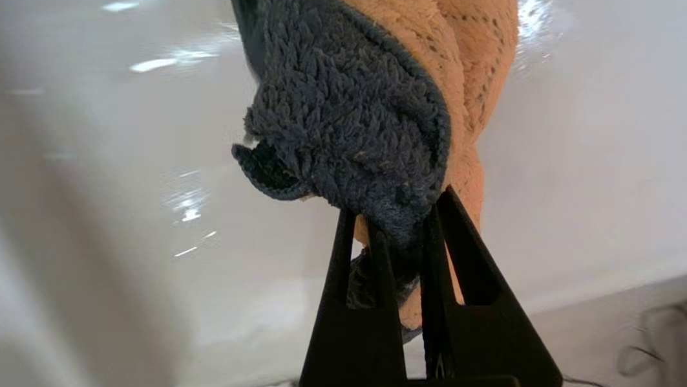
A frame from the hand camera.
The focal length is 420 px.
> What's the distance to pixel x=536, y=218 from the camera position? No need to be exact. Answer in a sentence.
Pixel x=536, y=218 has a depth from the camera of 25 cm.
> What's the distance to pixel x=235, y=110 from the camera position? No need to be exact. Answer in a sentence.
Pixel x=235, y=110 has a depth from the camera of 23 cm.
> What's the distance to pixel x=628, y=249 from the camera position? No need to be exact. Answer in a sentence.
Pixel x=628, y=249 has a depth from the camera of 25 cm.
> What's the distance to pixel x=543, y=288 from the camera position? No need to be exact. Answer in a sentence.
Pixel x=543, y=288 has a depth from the camera of 26 cm.
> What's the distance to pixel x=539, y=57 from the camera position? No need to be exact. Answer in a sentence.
Pixel x=539, y=57 has a depth from the camera of 22 cm.
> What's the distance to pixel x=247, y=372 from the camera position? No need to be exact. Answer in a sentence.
Pixel x=247, y=372 has a depth from the camera of 29 cm.
